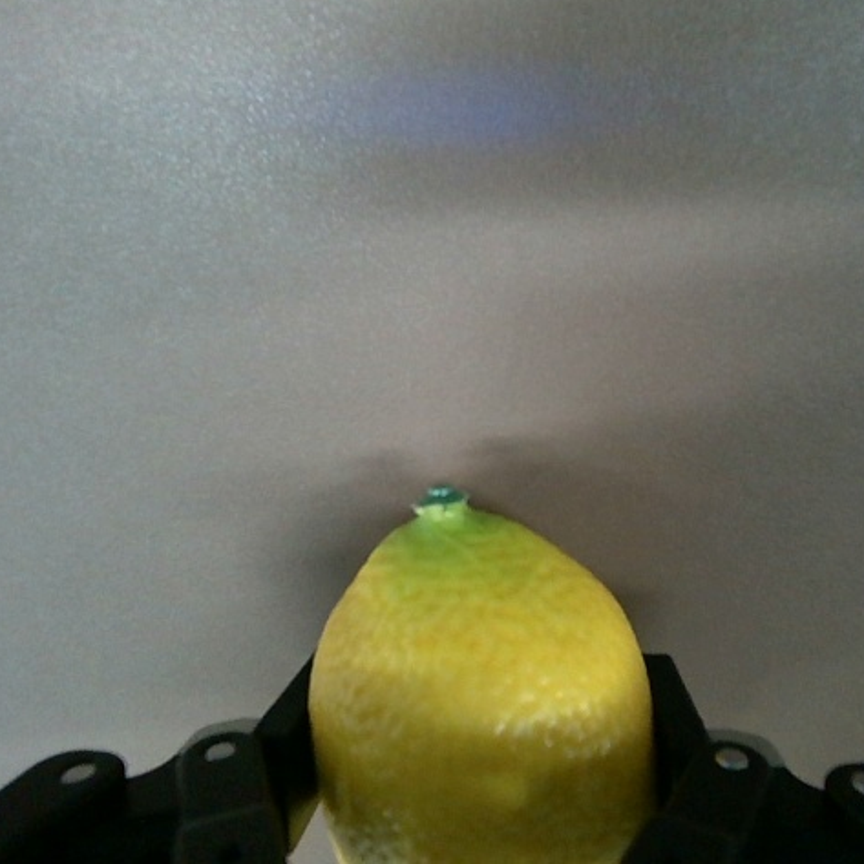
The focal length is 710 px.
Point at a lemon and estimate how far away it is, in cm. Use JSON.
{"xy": [483, 698], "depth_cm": 10.5}
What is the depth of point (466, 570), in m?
0.118
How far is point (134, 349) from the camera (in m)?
0.133
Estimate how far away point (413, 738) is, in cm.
10.4
